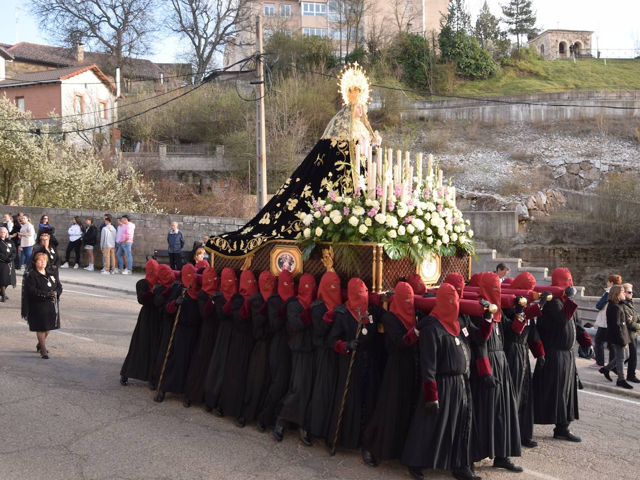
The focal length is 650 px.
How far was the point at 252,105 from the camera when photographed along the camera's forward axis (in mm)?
31908

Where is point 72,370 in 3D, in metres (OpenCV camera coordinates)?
(-3.47, 1.82, 9.17)

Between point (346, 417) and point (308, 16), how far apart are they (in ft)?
184

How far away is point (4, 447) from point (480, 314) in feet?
15.5

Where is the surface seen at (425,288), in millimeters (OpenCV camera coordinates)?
(1120, 517, 6826)

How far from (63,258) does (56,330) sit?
995 centimetres

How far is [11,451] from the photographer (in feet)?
20.5

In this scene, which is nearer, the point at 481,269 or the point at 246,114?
the point at 481,269

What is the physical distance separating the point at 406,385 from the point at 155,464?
242cm

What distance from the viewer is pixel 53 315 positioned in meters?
9.66

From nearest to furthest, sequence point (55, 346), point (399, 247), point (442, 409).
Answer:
point (442, 409)
point (399, 247)
point (55, 346)

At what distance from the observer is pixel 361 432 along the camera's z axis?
6.34 meters

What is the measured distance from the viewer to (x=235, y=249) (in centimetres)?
791

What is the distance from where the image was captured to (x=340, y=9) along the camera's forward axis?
4599 cm

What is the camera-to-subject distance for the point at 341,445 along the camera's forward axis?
6.42m

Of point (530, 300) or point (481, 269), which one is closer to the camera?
point (530, 300)

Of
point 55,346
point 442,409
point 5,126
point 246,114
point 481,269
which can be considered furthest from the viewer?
point 246,114

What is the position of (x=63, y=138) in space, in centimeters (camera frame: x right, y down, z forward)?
(-1081, -429, 2764)

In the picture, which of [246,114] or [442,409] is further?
[246,114]

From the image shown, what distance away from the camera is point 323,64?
36105 millimetres

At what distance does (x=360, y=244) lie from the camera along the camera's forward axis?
22.0 ft

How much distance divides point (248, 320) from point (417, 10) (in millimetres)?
49220

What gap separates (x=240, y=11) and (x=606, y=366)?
39.5 meters
